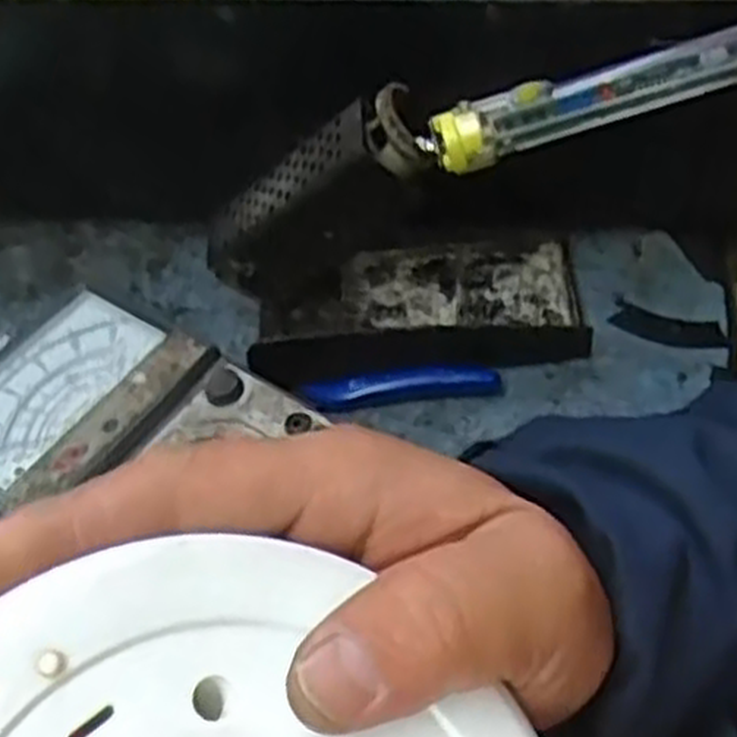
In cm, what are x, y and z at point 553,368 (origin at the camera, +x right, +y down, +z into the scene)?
(8.9, 0.0, 48.1)

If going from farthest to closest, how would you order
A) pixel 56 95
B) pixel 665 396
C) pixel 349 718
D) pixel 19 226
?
pixel 19 226 > pixel 56 95 > pixel 665 396 > pixel 349 718

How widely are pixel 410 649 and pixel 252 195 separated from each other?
0.29 meters

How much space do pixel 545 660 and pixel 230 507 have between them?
75 mm

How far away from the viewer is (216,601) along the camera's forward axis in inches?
8.20

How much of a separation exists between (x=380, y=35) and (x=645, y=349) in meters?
0.19

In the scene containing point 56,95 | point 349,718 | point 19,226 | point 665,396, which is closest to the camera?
point 349,718

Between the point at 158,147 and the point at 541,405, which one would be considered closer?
the point at 541,405

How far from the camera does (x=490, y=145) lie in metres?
0.41

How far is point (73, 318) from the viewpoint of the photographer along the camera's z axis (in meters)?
0.48

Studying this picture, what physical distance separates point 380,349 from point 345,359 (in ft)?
0.06

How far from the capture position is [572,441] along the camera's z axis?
0.32m

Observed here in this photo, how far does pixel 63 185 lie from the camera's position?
559 millimetres

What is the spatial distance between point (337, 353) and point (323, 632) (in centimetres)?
27.5

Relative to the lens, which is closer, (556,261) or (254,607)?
(254,607)

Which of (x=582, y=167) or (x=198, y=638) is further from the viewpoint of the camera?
(x=582, y=167)

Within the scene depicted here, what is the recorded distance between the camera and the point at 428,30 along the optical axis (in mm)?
442

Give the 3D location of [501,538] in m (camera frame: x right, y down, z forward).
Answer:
(0.029, 0.037, 0.219)

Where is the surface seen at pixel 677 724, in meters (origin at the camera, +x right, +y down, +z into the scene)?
(0.084, 0.096, 0.270)

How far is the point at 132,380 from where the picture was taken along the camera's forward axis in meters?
0.45

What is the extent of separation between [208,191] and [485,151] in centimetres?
18.9

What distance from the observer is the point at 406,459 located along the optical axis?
23.8 centimetres

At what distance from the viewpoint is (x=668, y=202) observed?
51.0 cm
